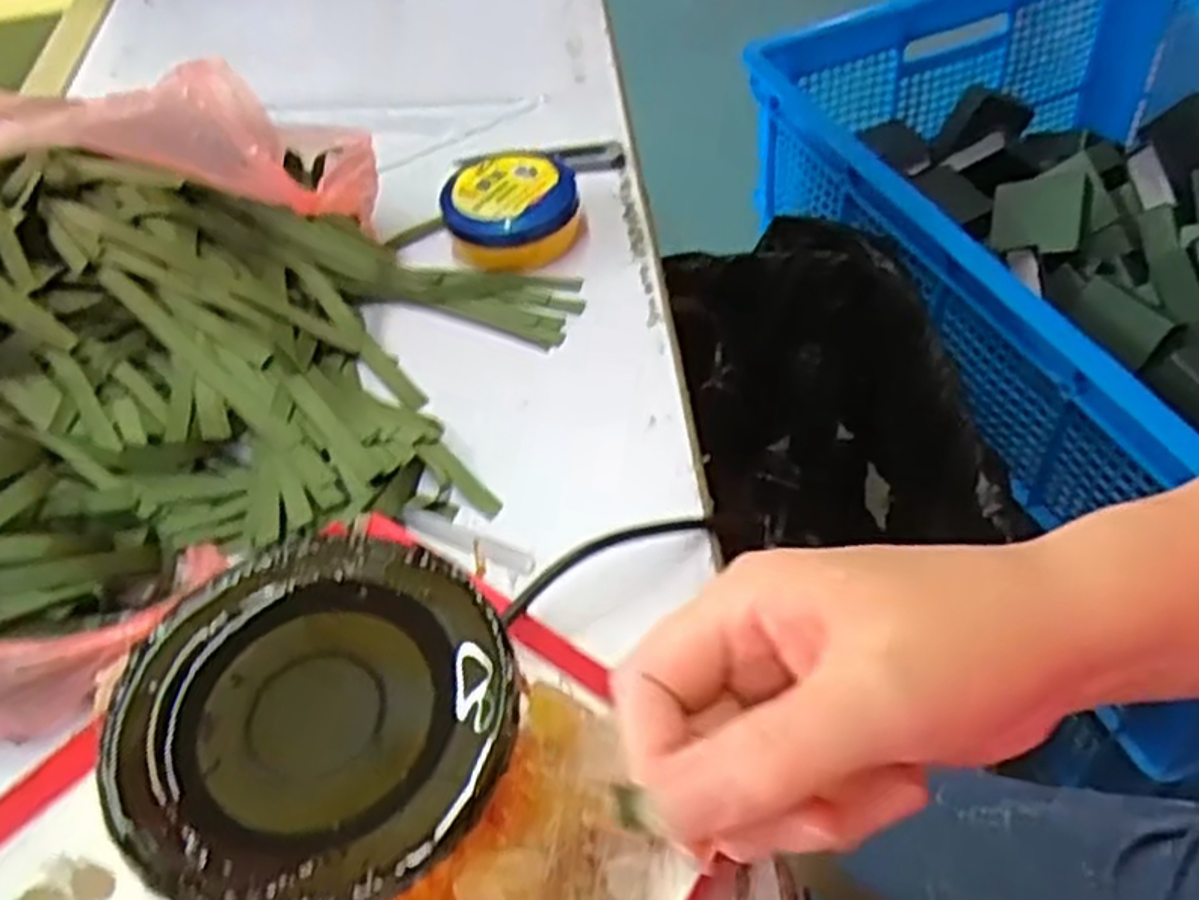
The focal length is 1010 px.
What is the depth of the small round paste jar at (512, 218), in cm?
54.3
